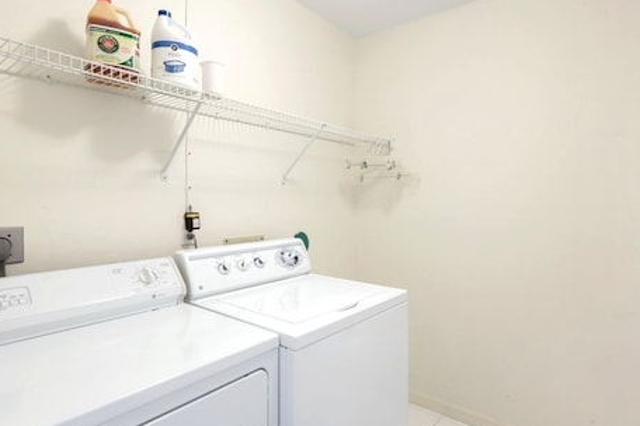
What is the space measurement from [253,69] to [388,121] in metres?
1.03

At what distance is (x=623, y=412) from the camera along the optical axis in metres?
1.80

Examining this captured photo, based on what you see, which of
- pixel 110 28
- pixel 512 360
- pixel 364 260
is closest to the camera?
pixel 110 28

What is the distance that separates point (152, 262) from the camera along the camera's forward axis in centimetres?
143

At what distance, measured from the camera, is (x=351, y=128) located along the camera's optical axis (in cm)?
276

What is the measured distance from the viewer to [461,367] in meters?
2.31

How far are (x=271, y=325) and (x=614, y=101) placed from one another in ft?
6.30

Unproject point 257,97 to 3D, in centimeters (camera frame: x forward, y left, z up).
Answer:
(204, 34, 63)

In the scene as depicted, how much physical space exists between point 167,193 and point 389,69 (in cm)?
174

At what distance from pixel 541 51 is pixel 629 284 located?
1273 mm

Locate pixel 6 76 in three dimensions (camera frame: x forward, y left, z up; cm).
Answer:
(124, 102, 44)

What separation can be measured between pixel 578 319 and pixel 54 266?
7.77ft

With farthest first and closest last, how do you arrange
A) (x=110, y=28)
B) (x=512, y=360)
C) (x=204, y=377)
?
(x=512, y=360)
(x=110, y=28)
(x=204, y=377)

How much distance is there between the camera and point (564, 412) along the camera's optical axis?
1.97m

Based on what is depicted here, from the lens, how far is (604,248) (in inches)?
72.1

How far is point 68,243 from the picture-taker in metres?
1.37

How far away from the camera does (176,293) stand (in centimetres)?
141

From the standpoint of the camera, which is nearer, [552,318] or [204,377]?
[204,377]

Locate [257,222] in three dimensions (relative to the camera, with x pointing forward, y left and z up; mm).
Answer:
(2046, 336, -52)

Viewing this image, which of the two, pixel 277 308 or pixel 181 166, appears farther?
pixel 181 166

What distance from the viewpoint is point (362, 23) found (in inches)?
99.3

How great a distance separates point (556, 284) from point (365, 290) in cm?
112
